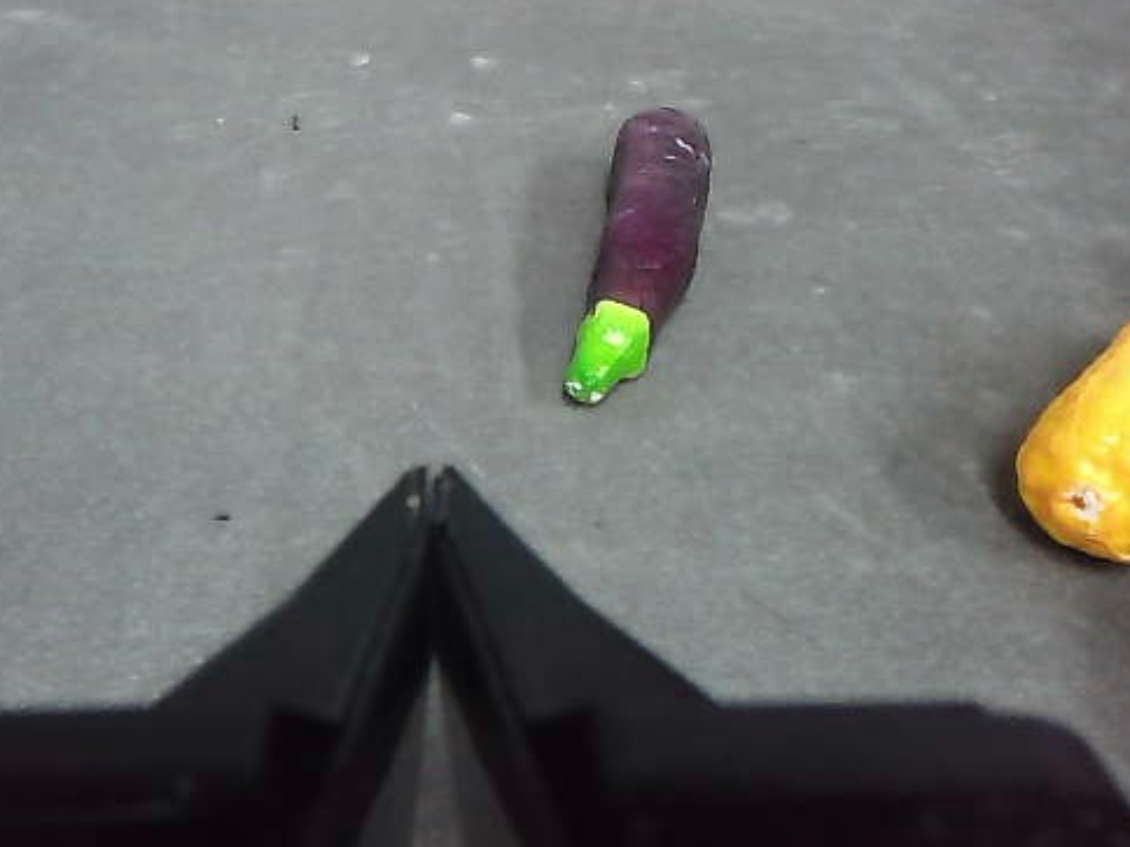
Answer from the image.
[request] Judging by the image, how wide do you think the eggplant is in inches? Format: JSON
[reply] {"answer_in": 1.3}
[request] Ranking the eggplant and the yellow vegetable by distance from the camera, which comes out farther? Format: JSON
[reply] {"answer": "eggplant"}
